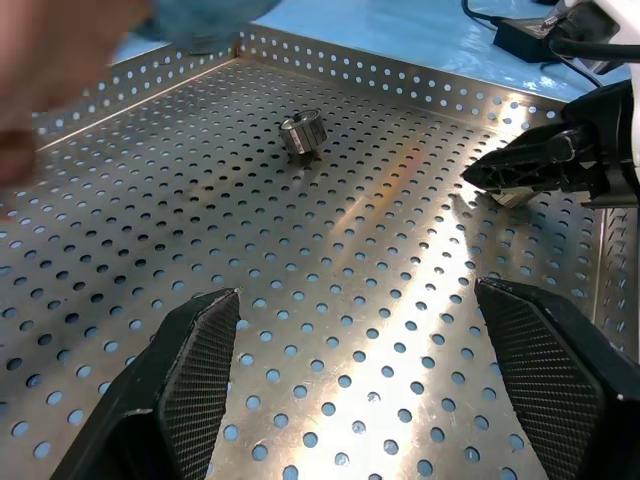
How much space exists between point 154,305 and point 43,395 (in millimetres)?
70

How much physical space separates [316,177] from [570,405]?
27.8 cm

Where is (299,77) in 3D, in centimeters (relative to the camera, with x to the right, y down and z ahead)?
(-2.5, -19.0, 45.5)

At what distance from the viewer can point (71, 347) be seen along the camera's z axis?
218 millimetres

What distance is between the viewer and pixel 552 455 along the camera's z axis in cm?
7.2

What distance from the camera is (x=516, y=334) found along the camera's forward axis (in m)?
0.085

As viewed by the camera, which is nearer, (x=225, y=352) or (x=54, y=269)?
(x=225, y=352)

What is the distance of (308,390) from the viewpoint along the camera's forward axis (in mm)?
205

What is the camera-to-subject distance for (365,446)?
18.7 centimetres

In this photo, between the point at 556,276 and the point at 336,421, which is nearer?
the point at 336,421

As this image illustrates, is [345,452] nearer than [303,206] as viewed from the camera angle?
Yes

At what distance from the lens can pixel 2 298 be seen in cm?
23.8

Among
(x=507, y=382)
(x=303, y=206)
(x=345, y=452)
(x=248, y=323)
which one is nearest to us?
(x=507, y=382)

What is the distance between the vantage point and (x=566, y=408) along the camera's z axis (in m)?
0.067

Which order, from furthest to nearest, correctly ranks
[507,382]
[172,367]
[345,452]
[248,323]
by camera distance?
[248,323], [345,452], [507,382], [172,367]

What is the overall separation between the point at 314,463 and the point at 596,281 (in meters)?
0.220

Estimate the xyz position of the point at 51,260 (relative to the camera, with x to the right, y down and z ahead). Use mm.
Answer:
(-179, 13, 259)

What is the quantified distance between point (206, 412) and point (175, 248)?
0.211 meters

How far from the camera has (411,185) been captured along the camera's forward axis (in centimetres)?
32.5

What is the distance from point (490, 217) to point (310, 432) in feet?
0.682

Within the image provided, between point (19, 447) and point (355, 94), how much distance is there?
40.3cm

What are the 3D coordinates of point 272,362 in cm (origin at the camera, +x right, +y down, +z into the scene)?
(-2.6, 6.7, 21.6)

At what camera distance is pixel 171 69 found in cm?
42.9
